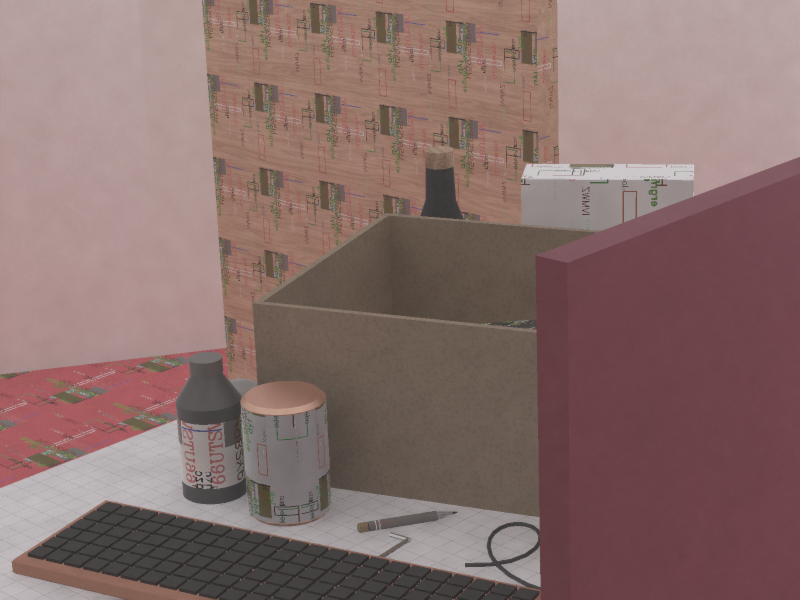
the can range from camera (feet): 5.3
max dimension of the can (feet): 0.4
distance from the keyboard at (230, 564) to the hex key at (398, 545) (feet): 0.5
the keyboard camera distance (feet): 5.0
